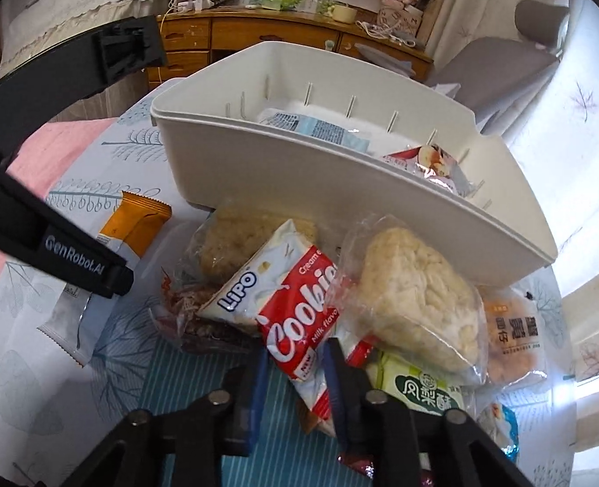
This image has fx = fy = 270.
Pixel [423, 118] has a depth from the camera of 12.4 in.
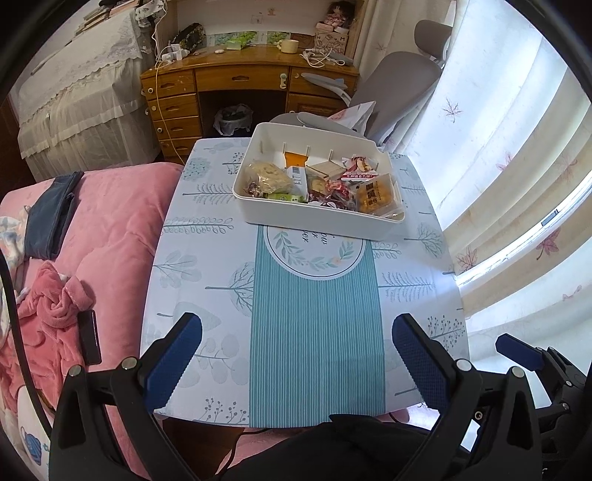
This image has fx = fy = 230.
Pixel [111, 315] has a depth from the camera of 17.3 in.
